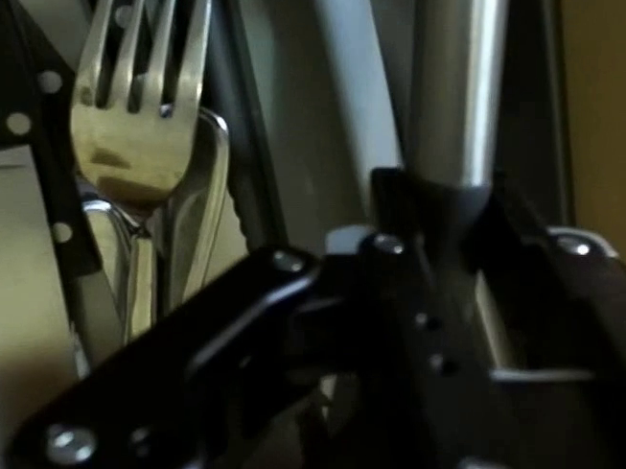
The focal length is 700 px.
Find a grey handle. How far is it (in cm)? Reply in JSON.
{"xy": [349, 15], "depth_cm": 22.5}
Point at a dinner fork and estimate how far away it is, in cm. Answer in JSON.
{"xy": [142, 141], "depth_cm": 21.5}
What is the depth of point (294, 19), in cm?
26.3
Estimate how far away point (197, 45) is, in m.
0.212
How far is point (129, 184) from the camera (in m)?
0.223
